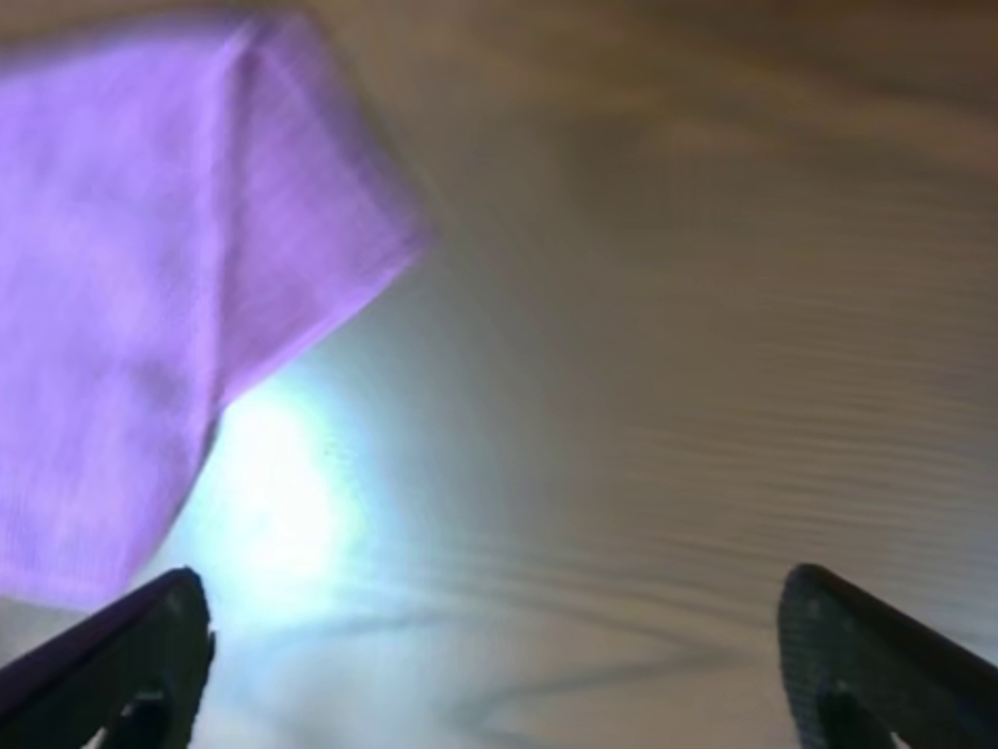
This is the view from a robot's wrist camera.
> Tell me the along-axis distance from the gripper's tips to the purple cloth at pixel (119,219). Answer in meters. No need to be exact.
0.14 meters.
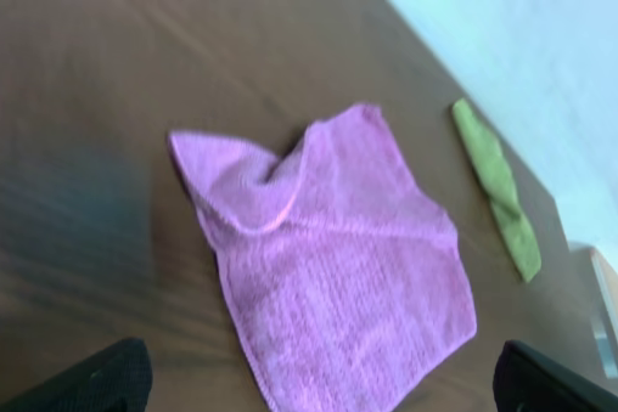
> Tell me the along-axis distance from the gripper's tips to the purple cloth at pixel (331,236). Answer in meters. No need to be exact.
0.19 meters.
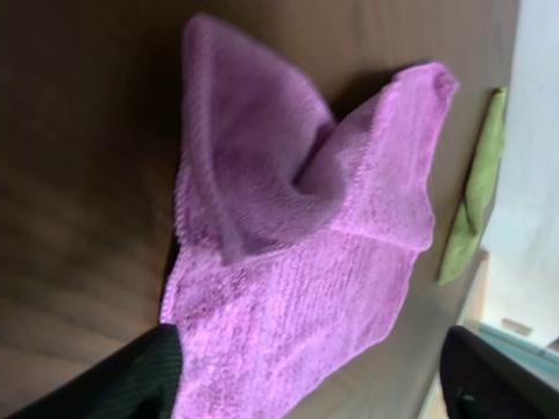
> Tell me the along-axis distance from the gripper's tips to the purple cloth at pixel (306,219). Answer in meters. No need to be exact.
0.04 meters.
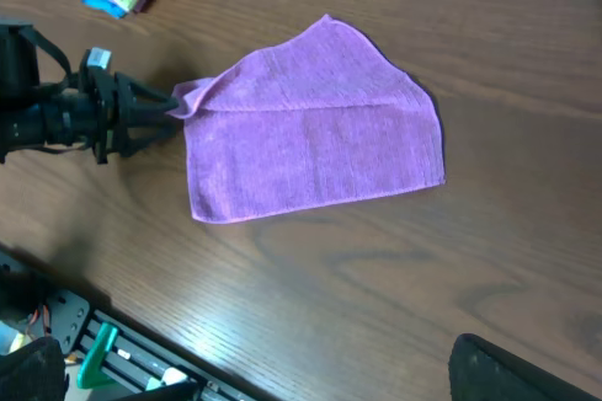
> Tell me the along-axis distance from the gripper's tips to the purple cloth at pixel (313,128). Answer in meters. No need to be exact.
0.41 meters.
